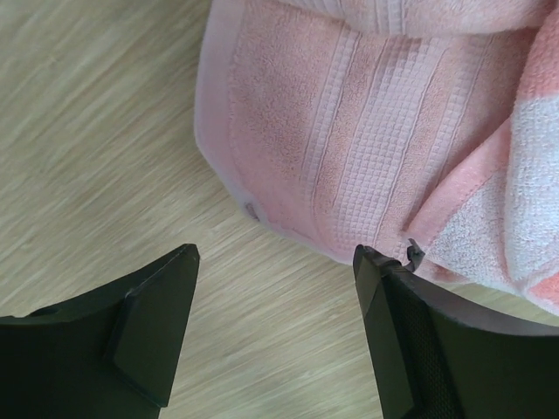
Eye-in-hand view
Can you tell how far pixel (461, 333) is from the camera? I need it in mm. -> 65 millimeters
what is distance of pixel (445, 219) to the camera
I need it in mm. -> 185 millimeters
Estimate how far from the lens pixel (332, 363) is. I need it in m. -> 0.255 meters
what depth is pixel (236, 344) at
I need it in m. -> 0.250 meters
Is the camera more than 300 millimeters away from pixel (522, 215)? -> No
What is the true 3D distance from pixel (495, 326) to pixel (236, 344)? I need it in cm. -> 21.6 centimeters
